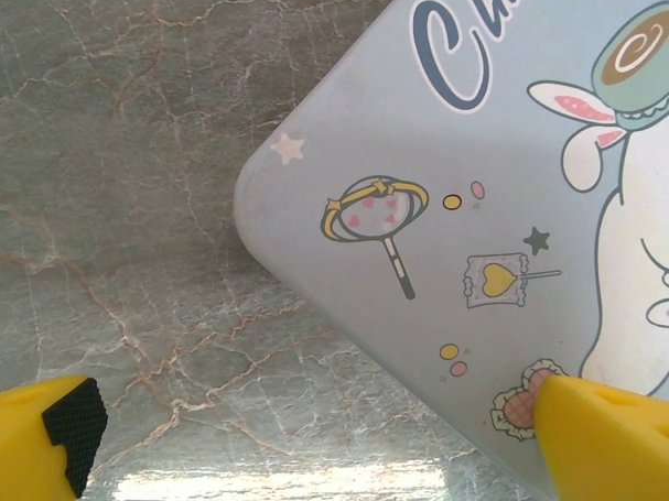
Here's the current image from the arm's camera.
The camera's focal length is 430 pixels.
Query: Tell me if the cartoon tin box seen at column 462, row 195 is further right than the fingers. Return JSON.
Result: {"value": true}
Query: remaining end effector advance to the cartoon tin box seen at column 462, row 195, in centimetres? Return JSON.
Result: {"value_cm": 1.4}
